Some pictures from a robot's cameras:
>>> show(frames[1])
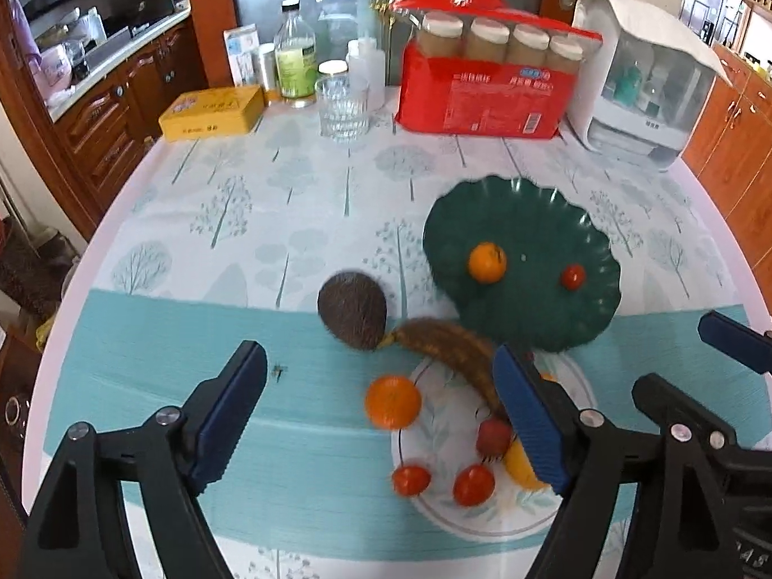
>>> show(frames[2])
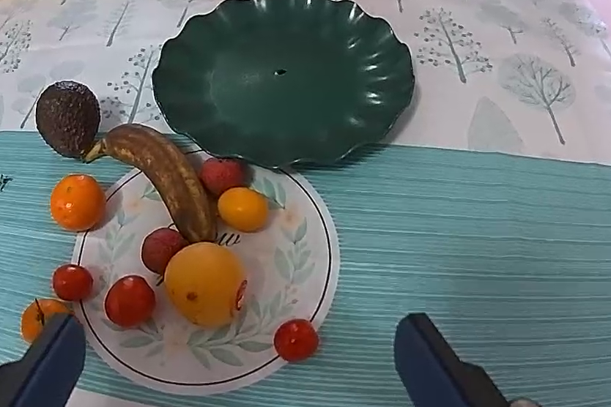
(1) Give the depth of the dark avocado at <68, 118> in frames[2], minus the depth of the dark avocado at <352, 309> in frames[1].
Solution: 8.1cm
